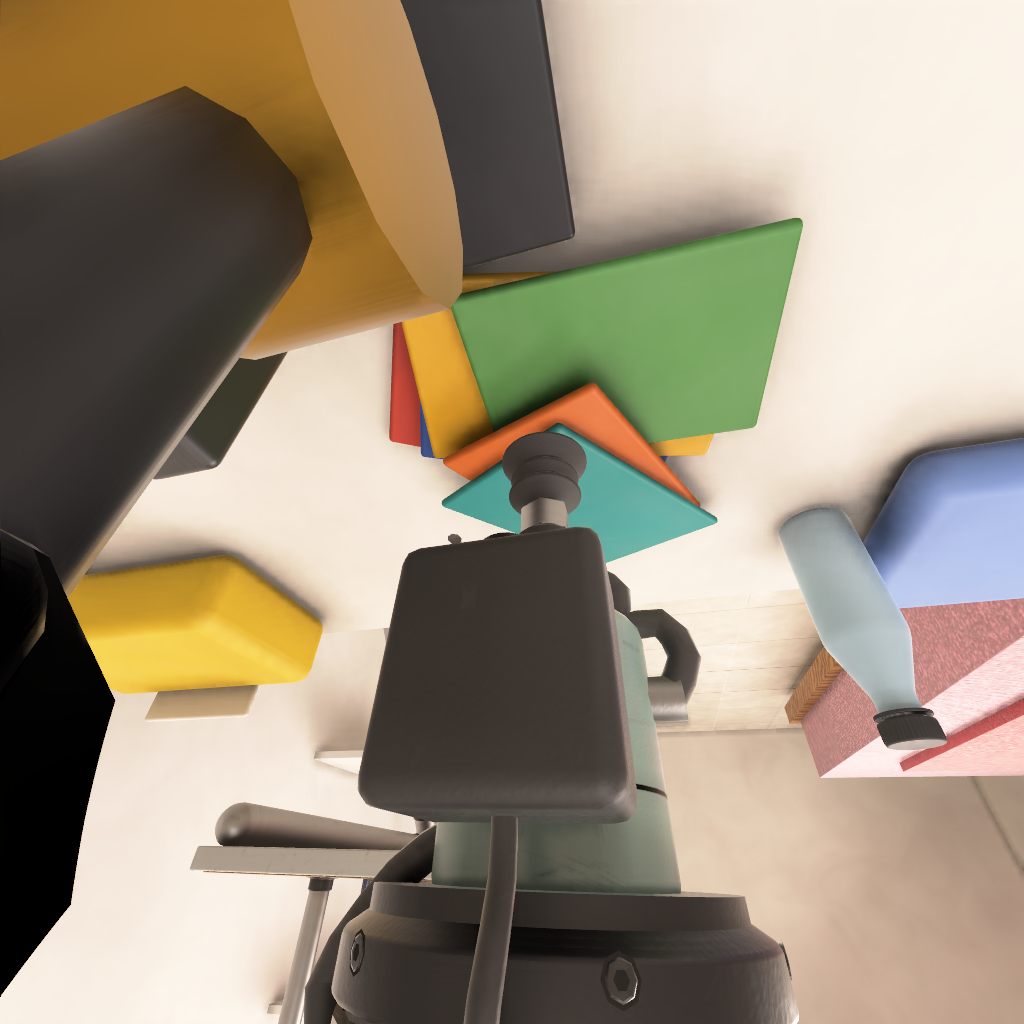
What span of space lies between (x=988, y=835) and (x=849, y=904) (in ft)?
3.301

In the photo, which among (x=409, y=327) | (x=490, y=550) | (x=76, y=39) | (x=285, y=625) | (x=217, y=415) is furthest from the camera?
(x=285, y=625)

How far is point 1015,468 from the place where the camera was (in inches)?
8.57

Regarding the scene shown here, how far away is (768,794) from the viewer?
3.335 m

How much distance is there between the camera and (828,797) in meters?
3.237

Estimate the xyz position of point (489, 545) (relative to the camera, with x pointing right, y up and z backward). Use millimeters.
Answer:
(-3, -5, -69)

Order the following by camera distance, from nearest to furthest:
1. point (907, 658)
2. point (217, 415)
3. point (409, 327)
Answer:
point (217, 415) → point (409, 327) → point (907, 658)

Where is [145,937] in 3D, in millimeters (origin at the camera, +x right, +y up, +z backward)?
(-854, -992, -1057)

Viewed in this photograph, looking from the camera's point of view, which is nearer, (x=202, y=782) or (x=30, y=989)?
(x=30, y=989)

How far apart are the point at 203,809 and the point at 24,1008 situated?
0.411 m

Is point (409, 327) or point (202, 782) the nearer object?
point (409, 327)

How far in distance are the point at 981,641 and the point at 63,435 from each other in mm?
1795

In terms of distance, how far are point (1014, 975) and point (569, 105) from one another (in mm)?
4619

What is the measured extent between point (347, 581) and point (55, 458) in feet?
1.240

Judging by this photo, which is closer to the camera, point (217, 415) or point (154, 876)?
point (217, 415)

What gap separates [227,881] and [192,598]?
1.490m

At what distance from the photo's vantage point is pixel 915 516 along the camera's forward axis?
0.245 m

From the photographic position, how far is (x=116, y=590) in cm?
33.6

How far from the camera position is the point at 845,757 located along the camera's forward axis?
2.193m

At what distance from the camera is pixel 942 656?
4.555 feet

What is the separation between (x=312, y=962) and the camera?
690mm

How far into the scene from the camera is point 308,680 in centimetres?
169.6

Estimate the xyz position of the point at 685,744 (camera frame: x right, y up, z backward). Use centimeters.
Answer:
(140.2, -187.9, -366.6)
